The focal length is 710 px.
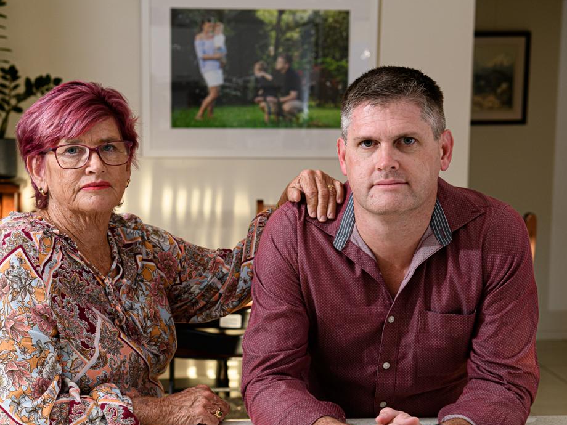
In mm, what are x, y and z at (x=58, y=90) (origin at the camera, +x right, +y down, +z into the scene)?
(-501, -272, 1555)

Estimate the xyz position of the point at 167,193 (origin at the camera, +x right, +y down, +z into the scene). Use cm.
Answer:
(-61, -10, 373)

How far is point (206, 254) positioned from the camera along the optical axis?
1883 mm

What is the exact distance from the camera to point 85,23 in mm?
3579

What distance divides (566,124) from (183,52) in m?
2.90

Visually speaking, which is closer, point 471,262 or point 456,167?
point 471,262

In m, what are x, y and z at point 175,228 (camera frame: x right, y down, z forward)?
(-0.58, 0.09, 3.76)

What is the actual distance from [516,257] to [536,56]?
3.91 meters

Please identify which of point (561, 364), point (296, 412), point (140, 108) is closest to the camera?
point (296, 412)

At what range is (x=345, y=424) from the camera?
4.30 feet

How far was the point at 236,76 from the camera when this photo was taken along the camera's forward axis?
3.71 m

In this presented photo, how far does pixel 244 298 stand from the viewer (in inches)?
74.8

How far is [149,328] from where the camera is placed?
1.63m

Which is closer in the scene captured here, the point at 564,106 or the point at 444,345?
the point at 444,345

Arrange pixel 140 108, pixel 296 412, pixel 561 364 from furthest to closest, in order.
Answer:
pixel 561 364
pixel 140 108
pixel 296 412

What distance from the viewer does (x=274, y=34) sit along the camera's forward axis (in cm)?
371

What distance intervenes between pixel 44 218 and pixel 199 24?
2.28m

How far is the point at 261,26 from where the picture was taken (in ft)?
12.1

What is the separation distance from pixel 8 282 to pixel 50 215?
0.26m

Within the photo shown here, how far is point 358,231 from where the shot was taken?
1.53 m

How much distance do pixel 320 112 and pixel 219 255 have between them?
2048mm

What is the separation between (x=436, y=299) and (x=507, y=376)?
0.67ft
